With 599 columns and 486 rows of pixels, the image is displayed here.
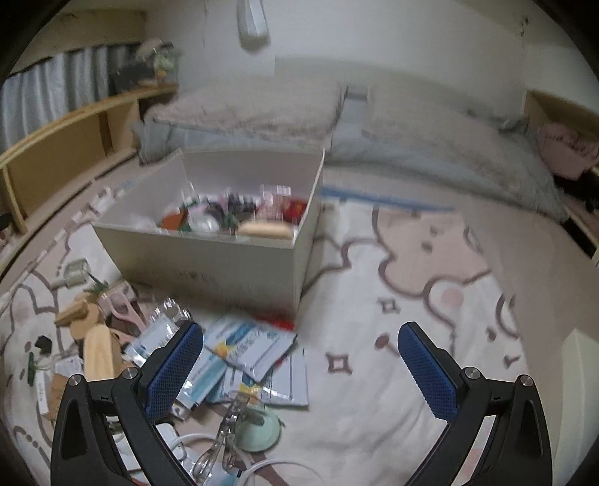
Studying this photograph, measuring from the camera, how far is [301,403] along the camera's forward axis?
17.9 centimetres

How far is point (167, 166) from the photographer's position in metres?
0.38

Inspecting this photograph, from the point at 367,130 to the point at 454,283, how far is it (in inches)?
23.62

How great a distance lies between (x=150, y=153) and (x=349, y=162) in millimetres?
722

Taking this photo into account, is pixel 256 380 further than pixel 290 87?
No

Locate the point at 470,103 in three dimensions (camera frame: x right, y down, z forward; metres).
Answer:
(0.854, -0.780, 0.738)

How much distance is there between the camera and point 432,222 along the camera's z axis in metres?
0.42

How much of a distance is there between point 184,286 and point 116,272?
0.591 feet

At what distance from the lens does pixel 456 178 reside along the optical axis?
62.2 centimetres

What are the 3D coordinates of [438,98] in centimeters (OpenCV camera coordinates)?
(66.4, -76.9, 77.7)

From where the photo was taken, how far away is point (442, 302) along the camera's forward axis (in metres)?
0.28

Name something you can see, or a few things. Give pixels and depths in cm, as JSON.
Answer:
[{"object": "white box", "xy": [210, 262], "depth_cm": 22.3}]

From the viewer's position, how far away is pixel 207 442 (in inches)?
5.82

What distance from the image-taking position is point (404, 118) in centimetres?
64.1

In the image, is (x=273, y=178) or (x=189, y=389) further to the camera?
(x=273, y=178)

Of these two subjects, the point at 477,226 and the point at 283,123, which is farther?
the point at 283,123

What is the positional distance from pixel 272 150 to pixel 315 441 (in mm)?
434

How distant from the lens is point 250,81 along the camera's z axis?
2.561 feet
